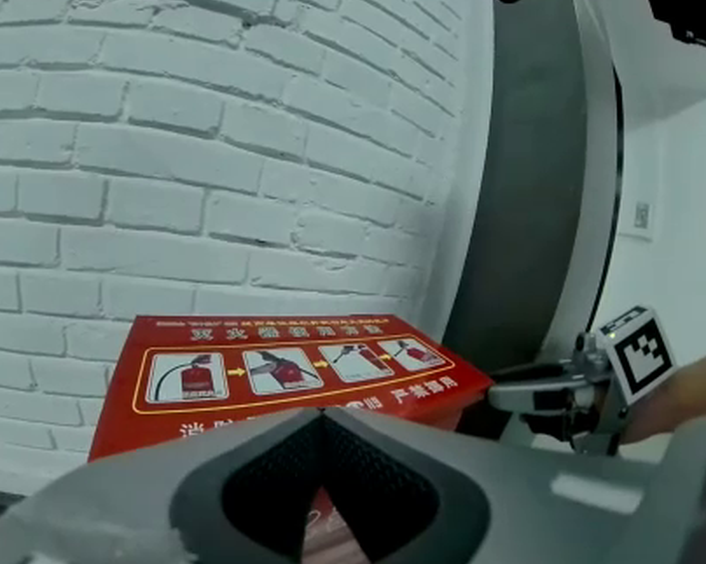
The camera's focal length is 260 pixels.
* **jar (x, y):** not in the image
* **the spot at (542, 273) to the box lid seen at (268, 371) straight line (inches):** 17.3
